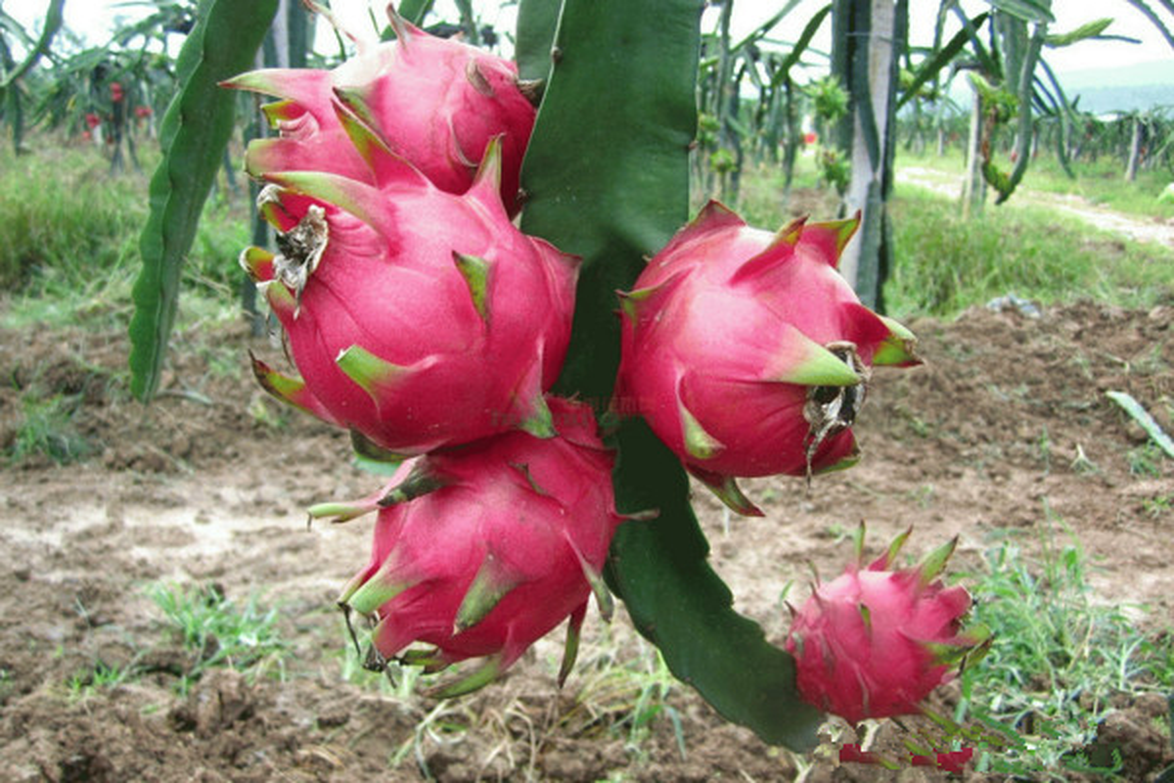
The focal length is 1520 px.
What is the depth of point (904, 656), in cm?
63.3
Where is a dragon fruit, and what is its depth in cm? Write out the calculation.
Pixel: (409, 302)
Endpoints: (249, 165), (550, 431)
Size in the image = sqrt((550 - 249)**2 + (431 - 165)**2) = 402 px
True size ~ 13.5 cm
Distance = focal length * true size / size in the image = 1520 * 13.5 / 402 = 51.0 cm
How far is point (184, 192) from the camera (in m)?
0.63
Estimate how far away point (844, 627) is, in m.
0.64
